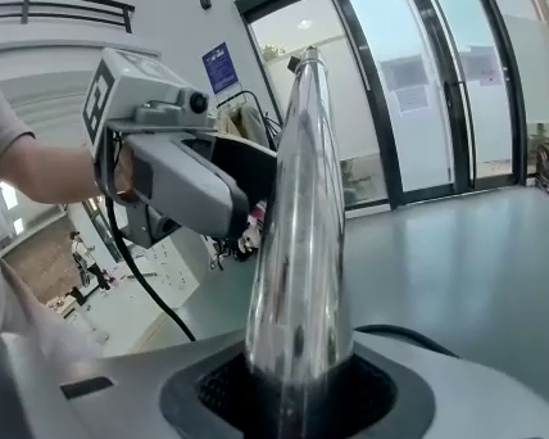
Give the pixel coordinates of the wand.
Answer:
[299,236]

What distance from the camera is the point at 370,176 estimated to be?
1.95 m

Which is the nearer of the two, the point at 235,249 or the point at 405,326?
the point at 405,326

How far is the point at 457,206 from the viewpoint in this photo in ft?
4.77

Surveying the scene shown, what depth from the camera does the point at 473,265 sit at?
2.738 feet

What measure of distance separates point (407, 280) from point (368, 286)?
0.25 metres

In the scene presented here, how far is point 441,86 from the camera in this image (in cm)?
127.7

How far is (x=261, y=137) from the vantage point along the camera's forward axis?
1.47m

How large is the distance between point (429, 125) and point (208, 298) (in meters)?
2.79

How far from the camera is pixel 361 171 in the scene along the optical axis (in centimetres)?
196.4

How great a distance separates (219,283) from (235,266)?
0.931 ft

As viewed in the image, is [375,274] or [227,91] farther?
[227,91]

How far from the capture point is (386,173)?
1.83 meters

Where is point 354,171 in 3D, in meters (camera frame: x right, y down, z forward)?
(0.864, -0.540, 1.992)

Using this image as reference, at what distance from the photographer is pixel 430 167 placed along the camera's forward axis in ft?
5.41

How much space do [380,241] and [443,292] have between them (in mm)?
731

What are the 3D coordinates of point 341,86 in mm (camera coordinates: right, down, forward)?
(628, -1330, 1663)

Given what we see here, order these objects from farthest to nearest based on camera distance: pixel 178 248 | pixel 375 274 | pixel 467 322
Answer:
pixel 178 248, pixel 375 274, pixel 467 322
